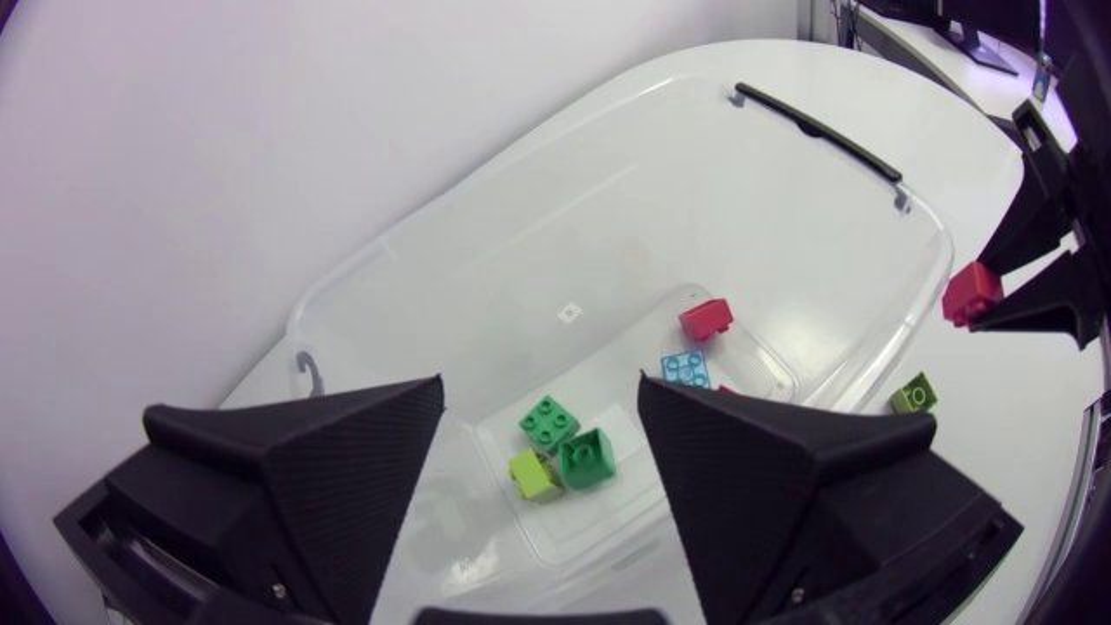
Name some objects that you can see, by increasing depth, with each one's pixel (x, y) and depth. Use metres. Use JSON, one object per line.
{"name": "green toy block", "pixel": [587, 459], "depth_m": 0.236}
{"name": "green toy block", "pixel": [535, 481], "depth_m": 0.236}
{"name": "clear plastic bin", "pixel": [566, 264], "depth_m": 0.245}
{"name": "blue toy block", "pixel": [688, 368], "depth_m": 0.260}
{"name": "green toy block", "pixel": [549, 424], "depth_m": 0.267}

